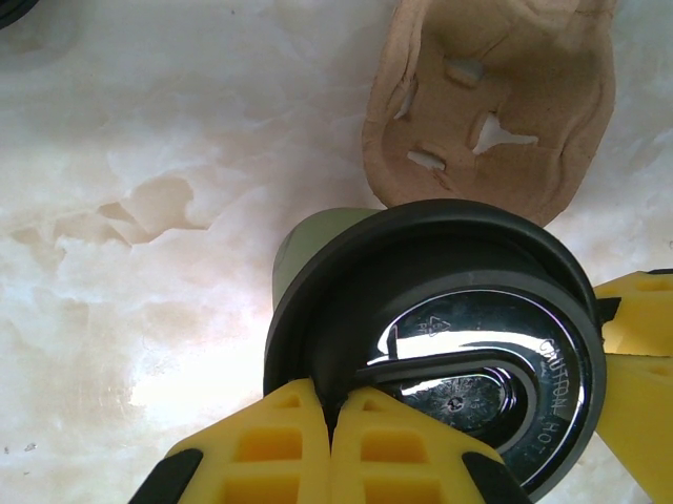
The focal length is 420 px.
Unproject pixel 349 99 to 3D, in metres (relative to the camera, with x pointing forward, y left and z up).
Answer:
(0.194, -0.009, 0.074)

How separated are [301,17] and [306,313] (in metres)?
0.147

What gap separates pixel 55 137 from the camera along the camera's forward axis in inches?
6.64

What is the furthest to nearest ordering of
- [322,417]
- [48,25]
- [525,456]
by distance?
[48,25] > [525,456] > [322,417]

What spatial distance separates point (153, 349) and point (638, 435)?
18.7 centimetres

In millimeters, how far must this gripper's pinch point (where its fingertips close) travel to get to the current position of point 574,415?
59

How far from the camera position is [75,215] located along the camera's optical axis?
177mm

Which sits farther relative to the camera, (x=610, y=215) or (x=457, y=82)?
(x=610, y=215)

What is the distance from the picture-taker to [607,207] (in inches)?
9.62

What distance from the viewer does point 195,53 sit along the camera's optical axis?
174 millimetres

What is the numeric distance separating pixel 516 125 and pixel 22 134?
0.222 meters

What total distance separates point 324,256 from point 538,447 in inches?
2.83

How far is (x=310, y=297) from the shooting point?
0.094m

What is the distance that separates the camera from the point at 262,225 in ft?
0.648

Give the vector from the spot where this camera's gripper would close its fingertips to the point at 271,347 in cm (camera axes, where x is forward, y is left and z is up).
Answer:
(0.3, 1.4, 1.3)

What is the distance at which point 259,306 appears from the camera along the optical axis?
206 millimetres

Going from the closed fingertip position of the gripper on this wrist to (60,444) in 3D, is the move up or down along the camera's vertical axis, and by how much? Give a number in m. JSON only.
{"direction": "down", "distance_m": 0.057}

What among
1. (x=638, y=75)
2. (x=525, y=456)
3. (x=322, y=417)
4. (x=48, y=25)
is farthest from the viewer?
(x=638, y=75)

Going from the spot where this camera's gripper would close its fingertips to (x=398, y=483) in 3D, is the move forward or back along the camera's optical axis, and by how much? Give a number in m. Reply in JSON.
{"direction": "back", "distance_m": 0.034}

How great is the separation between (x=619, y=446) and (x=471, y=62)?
17.4 cm

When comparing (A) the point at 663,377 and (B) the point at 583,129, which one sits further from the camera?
(B) the point at 583,129

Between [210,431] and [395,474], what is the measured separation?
3.2cm

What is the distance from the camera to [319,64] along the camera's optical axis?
187mm

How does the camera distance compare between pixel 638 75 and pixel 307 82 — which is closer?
pixel 307 82

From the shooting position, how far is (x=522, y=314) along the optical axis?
8.9cm

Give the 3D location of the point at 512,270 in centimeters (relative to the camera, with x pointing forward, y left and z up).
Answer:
(8.4, -3.7, -0.3)

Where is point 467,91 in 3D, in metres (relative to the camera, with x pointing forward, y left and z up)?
(0.205, -0.069, 0.082)
